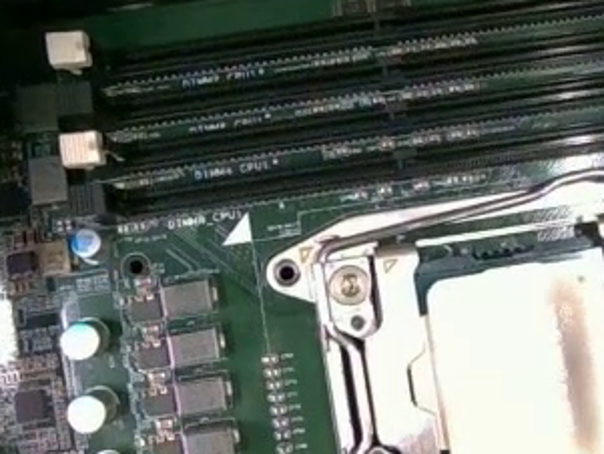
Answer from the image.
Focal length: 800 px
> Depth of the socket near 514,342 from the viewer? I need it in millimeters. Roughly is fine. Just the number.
165
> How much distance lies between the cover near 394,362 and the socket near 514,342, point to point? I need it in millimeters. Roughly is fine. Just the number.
26
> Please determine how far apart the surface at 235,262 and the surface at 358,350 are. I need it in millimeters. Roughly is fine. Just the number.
33
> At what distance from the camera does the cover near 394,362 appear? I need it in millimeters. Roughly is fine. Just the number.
166
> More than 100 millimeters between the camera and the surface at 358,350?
yes
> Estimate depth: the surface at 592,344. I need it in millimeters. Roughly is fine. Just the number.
165
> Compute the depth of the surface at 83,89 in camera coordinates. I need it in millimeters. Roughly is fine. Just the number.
157
